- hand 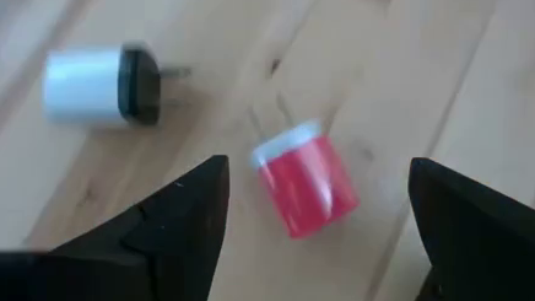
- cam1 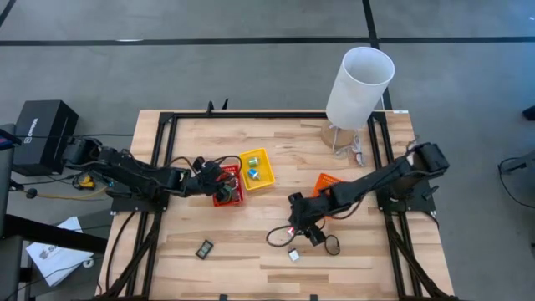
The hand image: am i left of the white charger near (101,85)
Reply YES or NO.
NO

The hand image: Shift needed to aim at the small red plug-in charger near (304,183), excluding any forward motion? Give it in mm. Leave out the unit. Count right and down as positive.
[-3, 17]

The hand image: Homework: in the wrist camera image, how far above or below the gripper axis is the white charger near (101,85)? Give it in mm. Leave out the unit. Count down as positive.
-12

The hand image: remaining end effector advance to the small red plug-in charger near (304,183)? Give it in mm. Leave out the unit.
22

